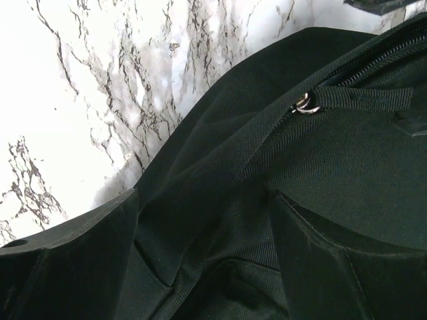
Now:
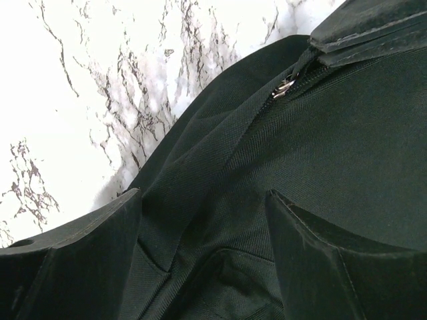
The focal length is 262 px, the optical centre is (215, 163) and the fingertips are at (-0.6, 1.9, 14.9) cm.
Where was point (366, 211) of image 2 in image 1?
[379, 219]
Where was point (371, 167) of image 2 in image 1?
[385, 176]
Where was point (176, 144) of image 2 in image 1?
[183, 149]
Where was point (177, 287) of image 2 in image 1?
[180, 301]
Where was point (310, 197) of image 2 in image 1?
[321, 206]
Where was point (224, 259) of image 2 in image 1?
[230, 269]
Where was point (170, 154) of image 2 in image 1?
[177, 159]
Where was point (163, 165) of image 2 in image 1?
[169, 169]
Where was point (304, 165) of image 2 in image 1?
[316, 175]
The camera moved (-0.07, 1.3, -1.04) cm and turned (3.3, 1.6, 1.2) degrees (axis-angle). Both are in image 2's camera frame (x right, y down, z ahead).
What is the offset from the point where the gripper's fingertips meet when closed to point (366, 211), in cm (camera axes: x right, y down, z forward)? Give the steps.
In image 1: (379, 219)
Lens distortion: small
Without the rotation = (379, 219) rotated by (-3.3, -1.6, -1.2) degrees = (372, 231)
Parallax in y = 231 - 211 = 20 px
Pixels from centre = 231 - 163 = 68 px
Depth = (focal length * move down - pixels from centre * move ahead) / parallax = (262 * 1.3 - 68 * (-1.04)) / 20 = (340.6 - (-70.72)) / 20 = 411.32 / 20 = 20.6 cm
Right of the camera = (x - centre x) * depth / focal length = (366 - 215) * 20.6 / 262 = 11.9 cm
Down from the camera = (y - centre y) * depth / focal length = (211 - 163) * 20.6 / 262 = 3.8 cm
Offset = (right, down, depth) - fingertips = (11.9, 3.8, 20.6) - (-0.6, 1.9, 14.9) = (12.5, 1.9, 5.7) cm
If I closed now, would that point be between the fingertips? no
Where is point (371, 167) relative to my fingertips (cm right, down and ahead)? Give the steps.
In image 1: (385, 176)
Lens distortion: too large to triangulate
Depth by eye ~ 18.7 cm
Right of the camera ~ 11.3 cm
Down from the camera ~ 0.3 cm
Offset = (right, down, depth) - fingertips = (11.3, 0.3, 18.7) - (-0.6, 1.9, 14.9) = (11.9, -1.6, 3.8) cm
If I closed now, would that point be between the fingertips? no
